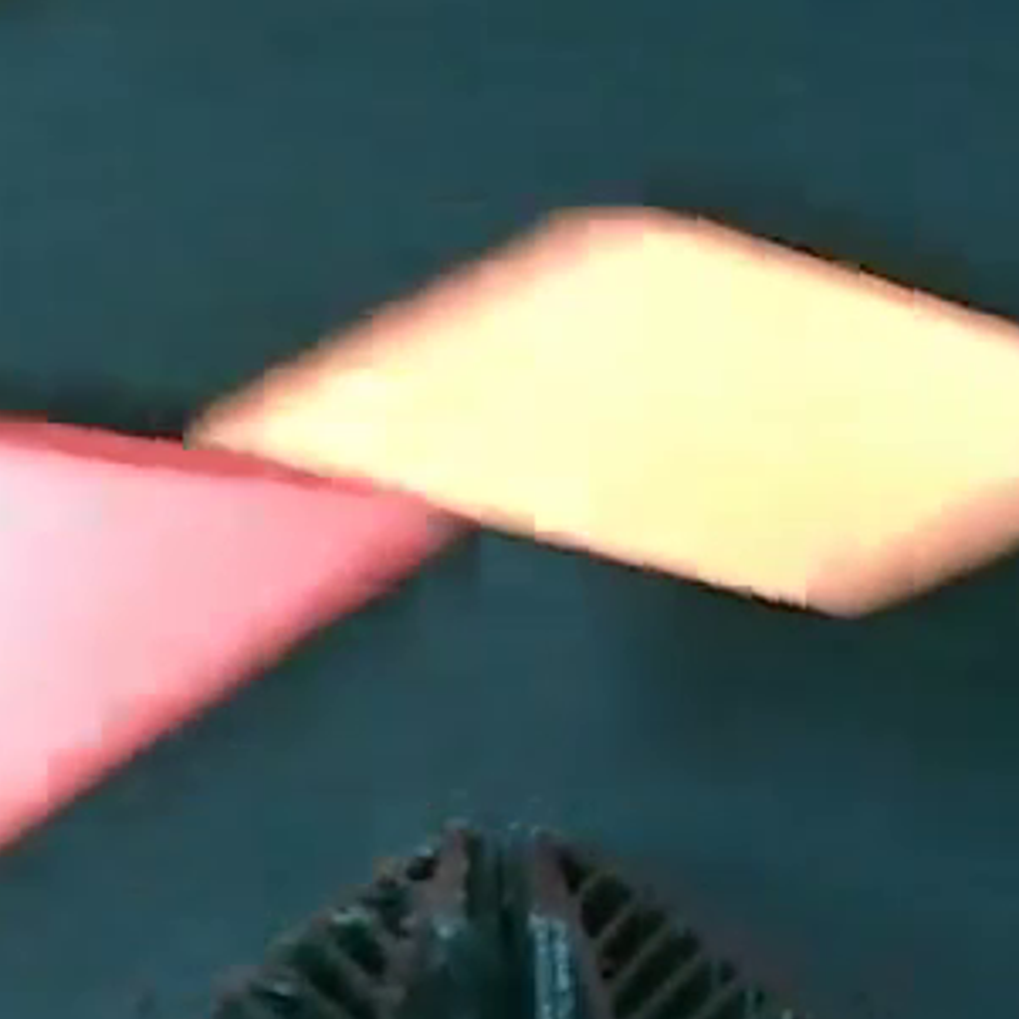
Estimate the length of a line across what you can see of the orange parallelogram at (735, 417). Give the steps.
Real size ≈ 2.9 cm
Opposite edges: (691, 577), (782, 247)
Apparent size = √((782 - 691)² + (577 - 247)²) = 342 px
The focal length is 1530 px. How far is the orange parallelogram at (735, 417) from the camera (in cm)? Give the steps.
Depth = focal length × real size / apparent size = 1530 × 2.9 / 342 = 13.0 cm
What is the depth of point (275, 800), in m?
0.14
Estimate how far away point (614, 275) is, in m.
0.13
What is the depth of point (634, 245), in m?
0.13
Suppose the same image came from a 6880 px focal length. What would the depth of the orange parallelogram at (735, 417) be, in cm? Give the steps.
Depth = focal length × real size / apparent size = 6880 × 2.9 / 342 = 58.3 cm
